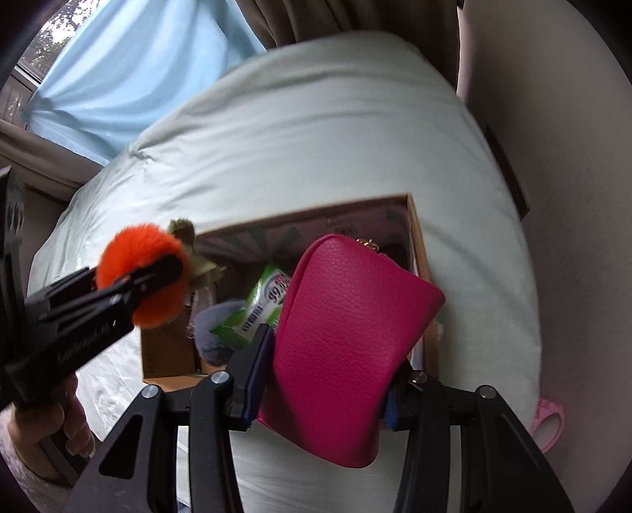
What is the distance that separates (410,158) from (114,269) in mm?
334

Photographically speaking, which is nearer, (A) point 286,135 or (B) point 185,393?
(B) point 185,393

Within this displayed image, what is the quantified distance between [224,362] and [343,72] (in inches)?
20.17

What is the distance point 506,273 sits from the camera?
0.673 feet

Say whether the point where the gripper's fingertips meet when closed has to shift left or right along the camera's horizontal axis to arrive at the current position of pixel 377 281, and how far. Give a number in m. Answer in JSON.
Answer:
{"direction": "right", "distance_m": 0.021}

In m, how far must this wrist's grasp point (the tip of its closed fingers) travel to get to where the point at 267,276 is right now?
0.121

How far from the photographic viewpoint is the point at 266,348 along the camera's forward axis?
0.319 ft

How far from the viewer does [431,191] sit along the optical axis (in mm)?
258

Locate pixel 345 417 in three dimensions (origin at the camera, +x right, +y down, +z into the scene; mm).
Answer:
(11, 57, 80)

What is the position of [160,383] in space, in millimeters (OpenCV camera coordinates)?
(-184, 134, 219)

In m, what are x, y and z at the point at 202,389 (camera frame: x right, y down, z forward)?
(-0.039, 0.041, 0.069)

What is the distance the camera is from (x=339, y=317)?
88 mm

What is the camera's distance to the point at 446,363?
0.692ft

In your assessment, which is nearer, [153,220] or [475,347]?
[475,347]

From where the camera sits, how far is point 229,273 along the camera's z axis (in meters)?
0.278

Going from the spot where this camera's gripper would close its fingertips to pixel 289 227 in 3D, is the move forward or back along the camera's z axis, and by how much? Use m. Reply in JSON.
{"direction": "forward", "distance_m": 0.076}

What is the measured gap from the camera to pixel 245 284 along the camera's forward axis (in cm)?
30.3

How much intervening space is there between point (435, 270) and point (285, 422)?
21.2cm

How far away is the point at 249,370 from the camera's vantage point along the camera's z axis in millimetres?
82

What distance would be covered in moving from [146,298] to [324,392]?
122 millimetres

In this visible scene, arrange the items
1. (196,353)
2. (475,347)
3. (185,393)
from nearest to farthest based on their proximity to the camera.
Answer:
(185,393) → (475,347) → (196,353)

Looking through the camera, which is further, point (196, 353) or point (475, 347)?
point (196, 353)

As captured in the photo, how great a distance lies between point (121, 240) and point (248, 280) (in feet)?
0.615

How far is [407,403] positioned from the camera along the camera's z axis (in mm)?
70

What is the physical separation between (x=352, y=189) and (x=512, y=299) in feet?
0.771

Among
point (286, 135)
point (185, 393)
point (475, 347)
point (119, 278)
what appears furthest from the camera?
point (286, 135)

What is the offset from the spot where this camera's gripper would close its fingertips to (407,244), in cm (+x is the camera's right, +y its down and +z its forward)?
(8.7, -6.1, 9.4)
